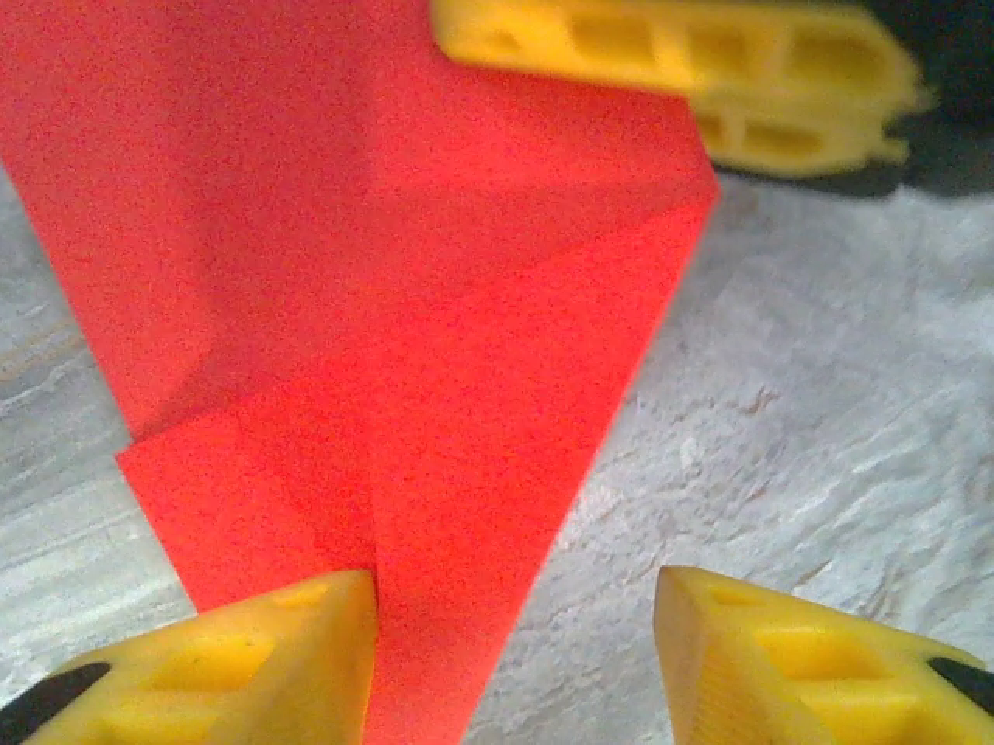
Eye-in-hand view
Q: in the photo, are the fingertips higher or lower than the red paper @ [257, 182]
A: Lower
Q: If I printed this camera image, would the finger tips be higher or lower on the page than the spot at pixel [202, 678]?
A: Higher
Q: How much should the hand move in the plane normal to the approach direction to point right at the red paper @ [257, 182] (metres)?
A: Left: 0.040 metres; up: 0.058 metres
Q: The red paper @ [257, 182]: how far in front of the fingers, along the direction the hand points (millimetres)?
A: About 29 millimetres
